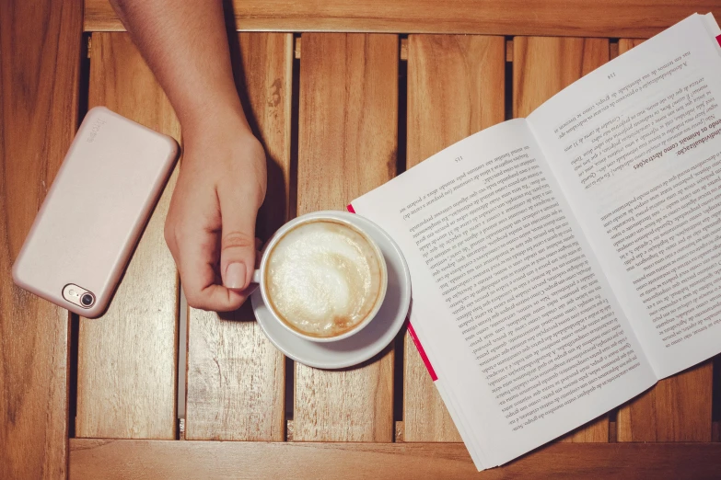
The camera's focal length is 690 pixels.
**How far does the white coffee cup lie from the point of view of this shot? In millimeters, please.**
439 mm

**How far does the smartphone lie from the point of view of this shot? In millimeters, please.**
499 mm

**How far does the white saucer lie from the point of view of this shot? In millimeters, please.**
483 mm

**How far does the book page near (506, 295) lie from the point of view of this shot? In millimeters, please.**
506 mm

